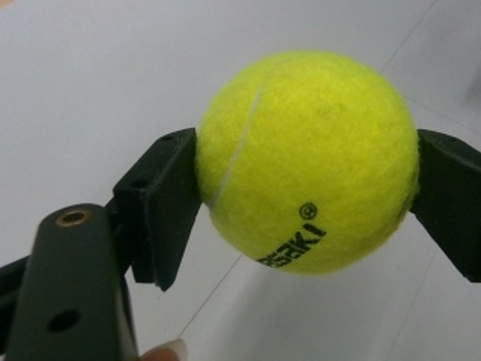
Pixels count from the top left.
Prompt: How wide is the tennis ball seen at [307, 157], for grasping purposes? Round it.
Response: 6 centimeters.

